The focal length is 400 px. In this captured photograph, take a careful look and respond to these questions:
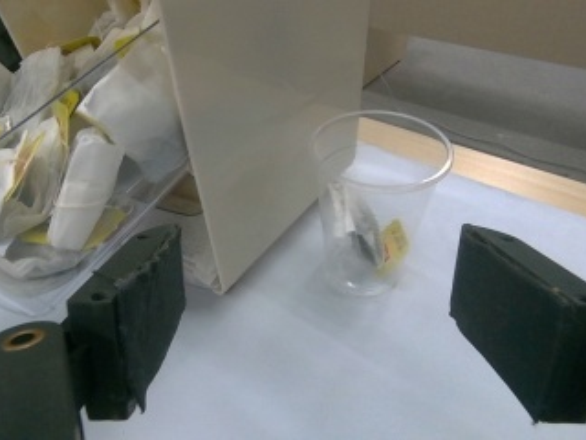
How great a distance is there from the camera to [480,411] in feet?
0.653

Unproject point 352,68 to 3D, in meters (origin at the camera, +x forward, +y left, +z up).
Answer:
(0.252, -0.037, 0.095)

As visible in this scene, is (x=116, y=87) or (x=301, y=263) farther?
(x=301, y=263)

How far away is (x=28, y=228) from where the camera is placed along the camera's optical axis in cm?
13.5

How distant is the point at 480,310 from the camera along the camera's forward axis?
8.9 cm

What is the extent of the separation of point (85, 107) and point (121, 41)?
70 millimetres

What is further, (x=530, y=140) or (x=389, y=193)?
(x=530, y=140)

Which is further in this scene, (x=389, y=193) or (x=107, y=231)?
(x=389, y=193)

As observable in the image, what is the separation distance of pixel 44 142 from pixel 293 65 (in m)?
0.117

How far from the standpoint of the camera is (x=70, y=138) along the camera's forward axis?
0.486ft

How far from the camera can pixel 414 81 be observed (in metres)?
1.939

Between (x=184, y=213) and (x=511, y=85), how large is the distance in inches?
82.40

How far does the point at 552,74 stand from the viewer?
1963 millimetres

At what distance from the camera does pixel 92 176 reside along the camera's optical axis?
0.135 metres

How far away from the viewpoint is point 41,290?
13.5 cm

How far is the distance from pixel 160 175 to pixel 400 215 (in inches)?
4.65

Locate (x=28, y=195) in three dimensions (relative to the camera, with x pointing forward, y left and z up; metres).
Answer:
(0.137, 0.093, 0.009)

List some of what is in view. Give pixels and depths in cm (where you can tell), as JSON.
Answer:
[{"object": "tea bag", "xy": [370, 231], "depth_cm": 21.4}, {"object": "clear plastic cup", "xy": [379, 206]}]
